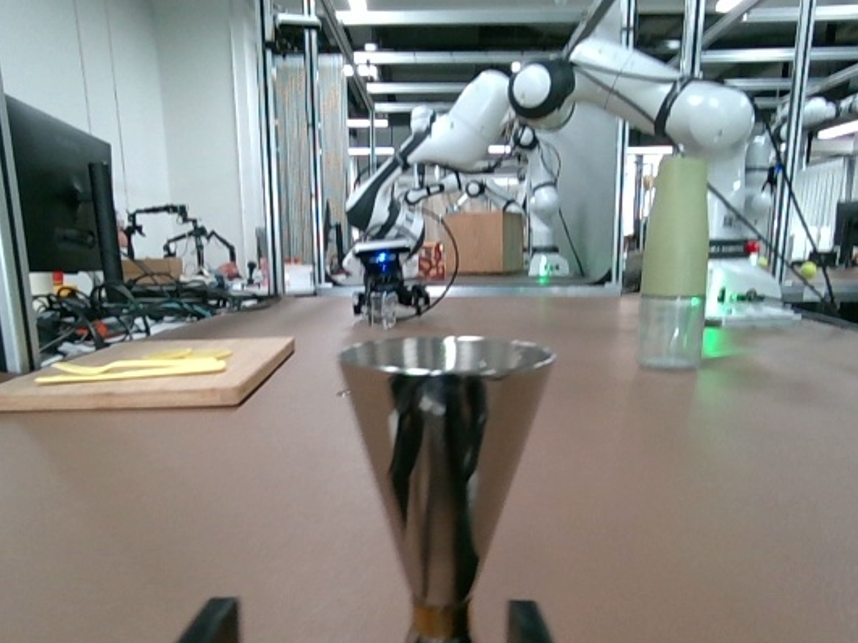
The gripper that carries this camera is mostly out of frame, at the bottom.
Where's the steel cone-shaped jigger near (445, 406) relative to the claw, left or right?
Hmm, right.
